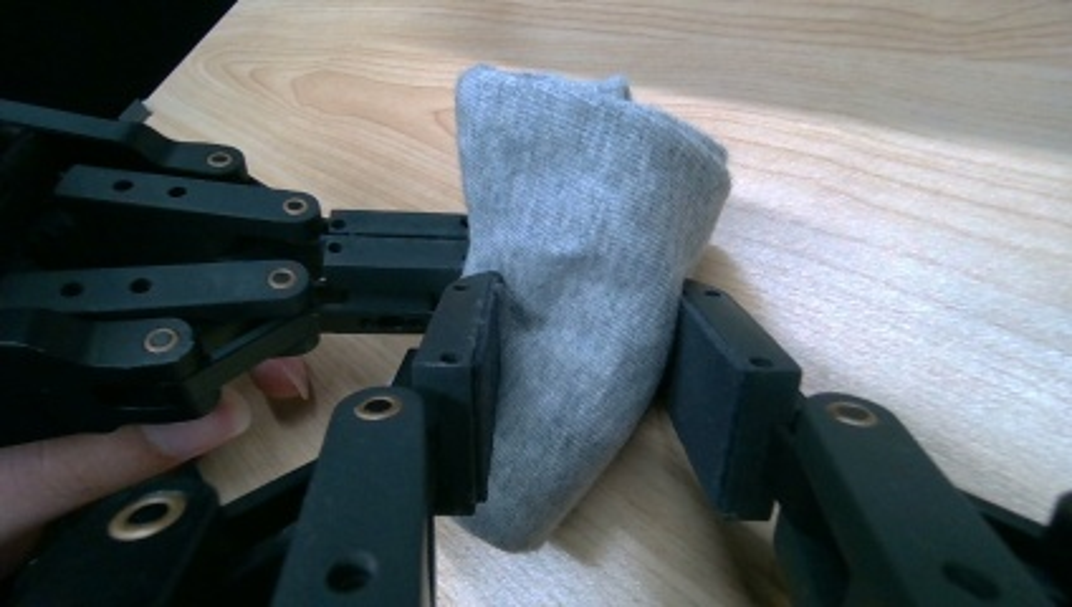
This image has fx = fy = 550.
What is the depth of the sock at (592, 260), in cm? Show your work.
True size ≈ 6.2 cm
Edges: (592, 81), (594, 478)
Apparent size = √((594 − 592)² + (478 − 81)²) = 397 px
Distance = focal length × true size ÷ apparent size = 550 × 6.2 ÷ 397 = 8.6 cm
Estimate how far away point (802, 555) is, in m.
0.063
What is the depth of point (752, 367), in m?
0.068
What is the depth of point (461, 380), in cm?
6.8
